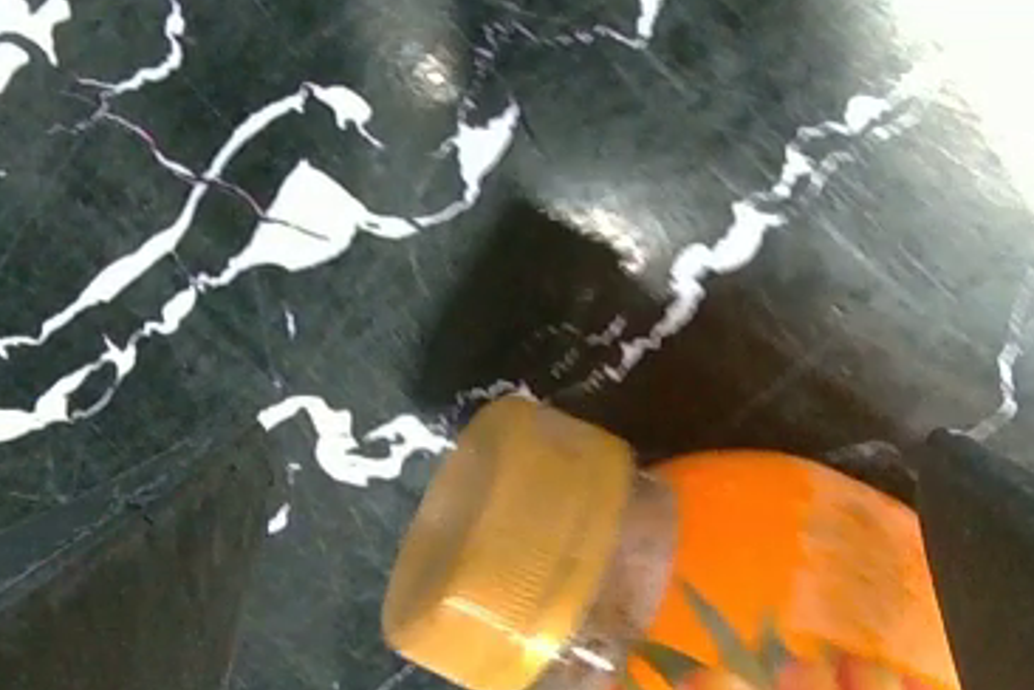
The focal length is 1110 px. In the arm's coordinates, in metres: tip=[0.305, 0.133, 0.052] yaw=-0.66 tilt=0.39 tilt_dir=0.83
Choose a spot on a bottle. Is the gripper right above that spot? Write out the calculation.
Bottle: pixel (718, 620)
Going straight down, the gripper lands at: (592, 455)
Offset right in the picture ≈ 0.016 m
Offset up in the picture ≈ -0.014 m
Picture right, in the arm's axes = (cos(yaw), sin(yaw)) = (cos(-0.66), sin(-0.66)) = (0.790, -0.613)
Picture up, in the arm's axes = (-sin(yaw), cos(yaw)) = (0.613, 0.790)
Move = offset right * picture right + offset up * picture up = 0.016 * (0.790, -0.613) + (-0.014) * (0.613, 0.790) = (0.004, -0.021) m
Goal = tip + move = (0.305, 0.133) + (0.004, -0.021) = (0.309, 0.112) m
Distance to move = sqrt(0.004^2 + (-0.021)^2) = 0.021 m
Lined up (within 0.02 m)? 0.021 >= 0.02, so no
